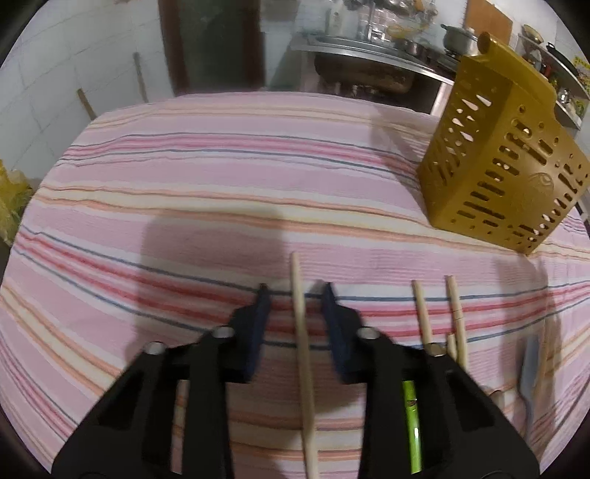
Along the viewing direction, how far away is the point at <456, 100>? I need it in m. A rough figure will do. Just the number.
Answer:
0.12
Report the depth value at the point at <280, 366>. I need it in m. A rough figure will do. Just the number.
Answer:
0.10
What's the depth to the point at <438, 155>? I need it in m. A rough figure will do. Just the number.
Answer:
0.16
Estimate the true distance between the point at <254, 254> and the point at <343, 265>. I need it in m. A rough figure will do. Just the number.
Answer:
0.05
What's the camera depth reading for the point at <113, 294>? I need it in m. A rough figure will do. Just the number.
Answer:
0.11
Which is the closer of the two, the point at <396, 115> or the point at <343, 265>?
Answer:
point at <343, 265>
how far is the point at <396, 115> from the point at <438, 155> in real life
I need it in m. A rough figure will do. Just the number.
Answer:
0.13
